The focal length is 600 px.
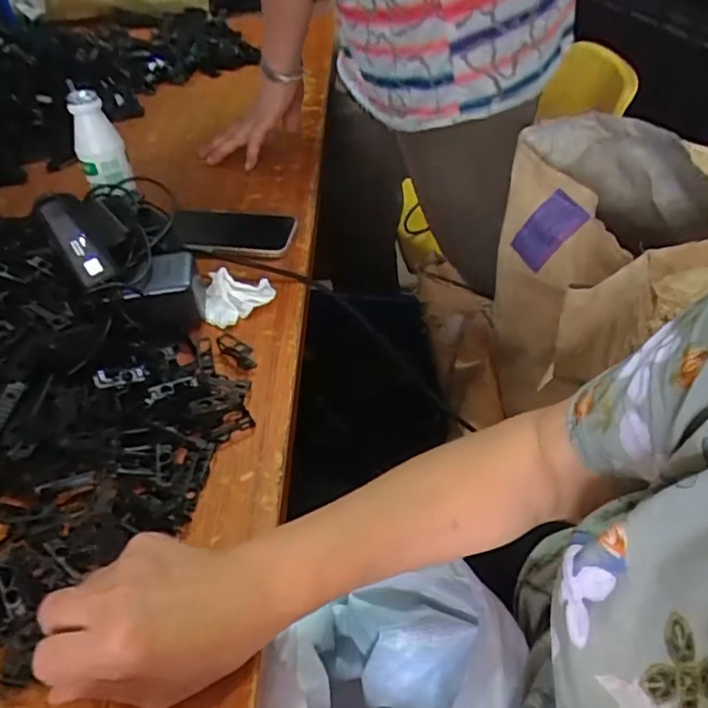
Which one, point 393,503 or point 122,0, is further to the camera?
point 122,0

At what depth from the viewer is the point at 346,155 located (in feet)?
3.444

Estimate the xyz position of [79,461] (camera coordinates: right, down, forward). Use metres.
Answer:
(-0.197, 0.077, 0.430)

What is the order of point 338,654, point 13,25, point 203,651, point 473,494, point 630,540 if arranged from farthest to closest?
point 13,25, point 338,654, point 473,494, point 203,651, point 630,540

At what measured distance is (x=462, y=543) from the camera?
0.379 meters

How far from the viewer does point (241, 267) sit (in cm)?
62.1

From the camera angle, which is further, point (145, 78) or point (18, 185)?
point (145, 78)

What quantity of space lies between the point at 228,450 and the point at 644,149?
64.2cm

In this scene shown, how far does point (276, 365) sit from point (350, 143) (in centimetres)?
62.1

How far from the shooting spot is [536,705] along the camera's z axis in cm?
36.9

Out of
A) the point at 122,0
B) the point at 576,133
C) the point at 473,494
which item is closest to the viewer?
the point at 473,494

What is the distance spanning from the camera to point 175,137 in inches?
35.01

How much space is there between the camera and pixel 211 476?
1.440 feet

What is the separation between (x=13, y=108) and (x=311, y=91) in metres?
0.425

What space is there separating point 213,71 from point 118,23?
0.337 meters

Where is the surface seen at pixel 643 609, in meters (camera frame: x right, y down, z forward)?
(0.123, 0.108, 0.252)

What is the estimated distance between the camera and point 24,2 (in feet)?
3.834

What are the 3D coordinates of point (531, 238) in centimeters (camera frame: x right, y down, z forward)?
(21.7, -14.0, 72.7)

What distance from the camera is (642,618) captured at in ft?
0.826

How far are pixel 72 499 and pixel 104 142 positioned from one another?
37.9cm

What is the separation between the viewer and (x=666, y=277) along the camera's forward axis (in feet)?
1.972

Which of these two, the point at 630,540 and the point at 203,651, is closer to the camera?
the point at 630,540

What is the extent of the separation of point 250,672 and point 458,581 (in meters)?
0.185
